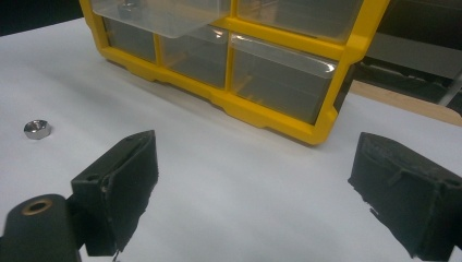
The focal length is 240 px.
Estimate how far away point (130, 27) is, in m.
0.356
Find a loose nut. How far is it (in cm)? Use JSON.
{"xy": [37, 129], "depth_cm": 26.9}
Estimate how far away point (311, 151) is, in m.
0.279
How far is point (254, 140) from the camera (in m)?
0.286
